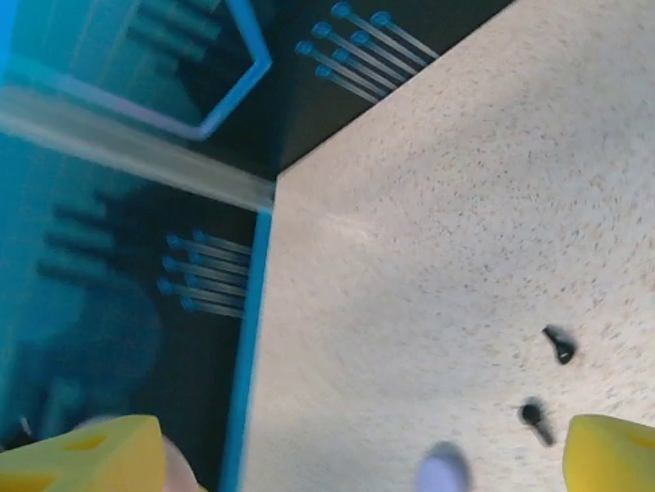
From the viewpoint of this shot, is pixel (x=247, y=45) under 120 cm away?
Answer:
Yes.
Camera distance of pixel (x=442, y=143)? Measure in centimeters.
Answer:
Roughly 54.8 cm.
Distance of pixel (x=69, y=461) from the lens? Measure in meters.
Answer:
Roughly 0.075 m.
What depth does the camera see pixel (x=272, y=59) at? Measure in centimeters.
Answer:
Roughly 63.8 cm.
